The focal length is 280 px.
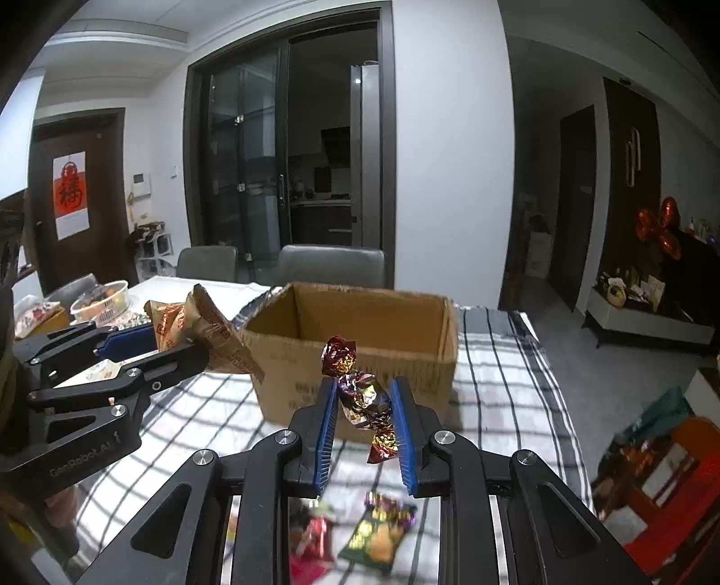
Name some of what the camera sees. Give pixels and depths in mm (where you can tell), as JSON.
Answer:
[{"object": "white basket", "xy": [101, 299]}, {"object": "open cardboard box", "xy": [361, 340]}, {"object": "checked worktop", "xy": [495, 396], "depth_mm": 387}, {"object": "foil-wrapped candy", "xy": [360, 396], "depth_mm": 116}]

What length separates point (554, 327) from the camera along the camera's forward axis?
1.944m

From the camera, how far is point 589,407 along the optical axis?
1135mm

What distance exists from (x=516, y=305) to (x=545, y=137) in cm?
224.0

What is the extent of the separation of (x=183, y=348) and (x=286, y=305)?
274 mm

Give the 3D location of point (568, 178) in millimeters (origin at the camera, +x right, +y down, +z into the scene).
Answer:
(2275, -1466, 2206)

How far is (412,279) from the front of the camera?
4.908ft

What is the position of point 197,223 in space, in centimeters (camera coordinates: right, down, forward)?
(-128.9, -66.7, 179.6)

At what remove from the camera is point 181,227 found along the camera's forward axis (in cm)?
177.3

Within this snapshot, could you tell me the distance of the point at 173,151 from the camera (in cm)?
149.9

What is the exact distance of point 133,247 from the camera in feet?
5.479

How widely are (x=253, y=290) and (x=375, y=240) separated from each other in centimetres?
93.9

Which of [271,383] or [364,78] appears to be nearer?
[271,383]

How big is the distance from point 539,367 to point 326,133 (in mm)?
3754

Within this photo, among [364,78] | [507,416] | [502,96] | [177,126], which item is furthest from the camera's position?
[177,126]

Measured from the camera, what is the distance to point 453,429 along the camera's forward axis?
34.0 cm

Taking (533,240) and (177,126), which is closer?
(177,126)

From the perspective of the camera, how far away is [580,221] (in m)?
2.069
